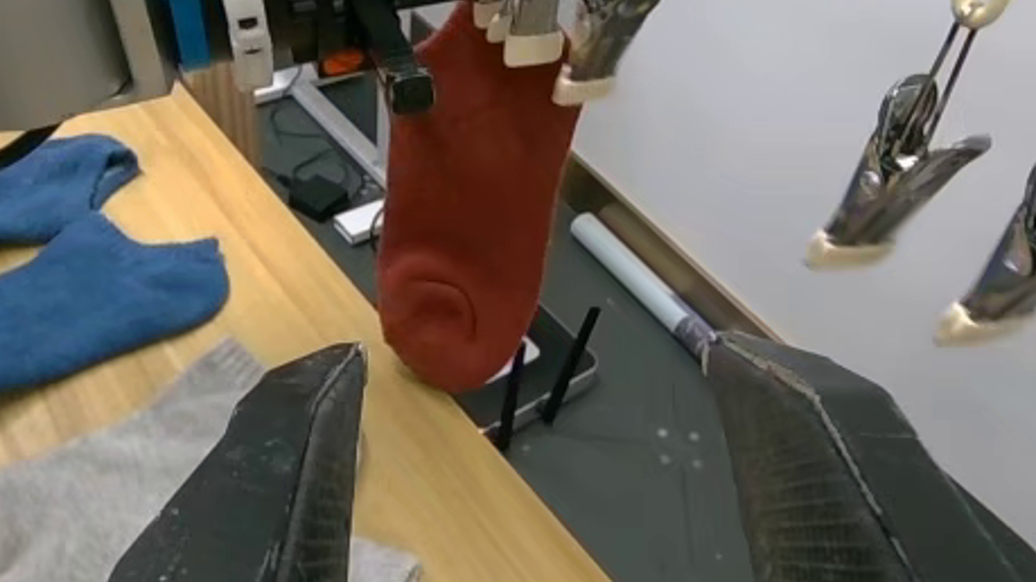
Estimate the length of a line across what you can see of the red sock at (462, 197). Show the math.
Physical span ~ 7.8 cm
Edges: (389, 182), (552, 217)
Span in the image = sqrt((552 - 389)**2 + (217 - 182)**2) = 167 px
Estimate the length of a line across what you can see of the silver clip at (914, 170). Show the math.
Physical span ~ 2.7 cm
Edges: (874, 131), (937, 192)
Span in the image = sqrt((937 - 874)**2 + (192 - 131)**2) = 88 px
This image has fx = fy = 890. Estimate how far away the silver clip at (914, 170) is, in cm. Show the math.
Depth = focal length * physical span / span in the image = 890 * 2.7 / 88 = 27.3 cm
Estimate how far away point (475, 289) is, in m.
0.429
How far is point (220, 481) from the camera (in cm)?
7.3
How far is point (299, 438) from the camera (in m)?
0.077
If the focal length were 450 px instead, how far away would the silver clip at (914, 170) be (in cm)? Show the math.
Depth = focal length * physical span / span in the image = 450 * 2.7 / 88 = 13.8 cm
